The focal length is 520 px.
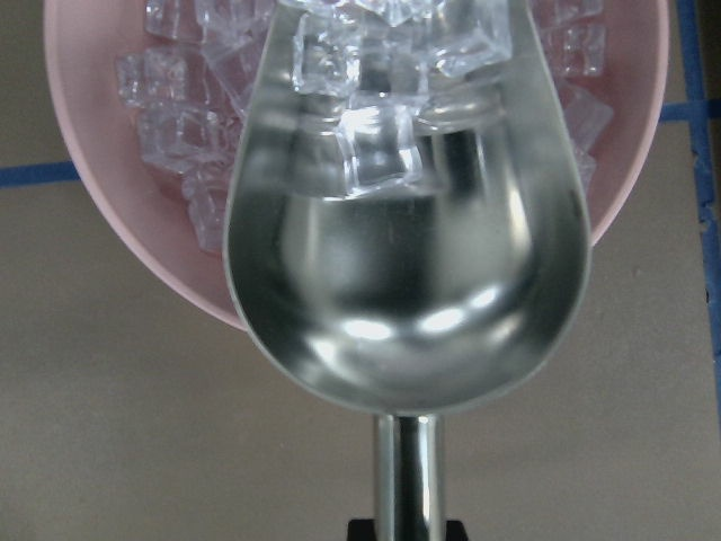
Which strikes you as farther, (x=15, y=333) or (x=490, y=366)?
(x=15, y=333)

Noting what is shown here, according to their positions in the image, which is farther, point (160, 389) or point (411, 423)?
point (160, 389)

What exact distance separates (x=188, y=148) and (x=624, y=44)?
166mm

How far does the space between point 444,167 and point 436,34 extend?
41mm

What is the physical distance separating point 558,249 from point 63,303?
0.772ft

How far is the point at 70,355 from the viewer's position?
10.28 inches

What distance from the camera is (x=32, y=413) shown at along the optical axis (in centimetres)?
26.1

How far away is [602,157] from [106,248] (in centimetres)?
22.9

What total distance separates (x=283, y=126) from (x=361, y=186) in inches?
1.14

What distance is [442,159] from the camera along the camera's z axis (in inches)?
6.23

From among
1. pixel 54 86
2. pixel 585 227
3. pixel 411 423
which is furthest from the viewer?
pixel 54 86

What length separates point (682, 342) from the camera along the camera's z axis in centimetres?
27.3

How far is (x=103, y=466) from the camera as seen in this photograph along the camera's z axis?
263 mm

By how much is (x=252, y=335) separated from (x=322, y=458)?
0.498 ft

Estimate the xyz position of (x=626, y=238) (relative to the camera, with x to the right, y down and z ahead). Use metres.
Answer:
(0.138, -0.016, 0.271)

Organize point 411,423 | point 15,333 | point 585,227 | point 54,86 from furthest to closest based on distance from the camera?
point 15,333, point 54,86, point 585,227, point 411,423

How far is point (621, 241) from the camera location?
271 mm

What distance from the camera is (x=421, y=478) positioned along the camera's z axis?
0.385ft

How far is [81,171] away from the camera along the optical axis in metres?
0.17

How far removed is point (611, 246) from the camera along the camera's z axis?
0.27 metres

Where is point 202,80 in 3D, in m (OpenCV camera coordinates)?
(-0.063, -0.074, 0.205)

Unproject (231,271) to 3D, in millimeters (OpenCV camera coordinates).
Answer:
(-35, 1, 140)

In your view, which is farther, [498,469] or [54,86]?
[498,469]
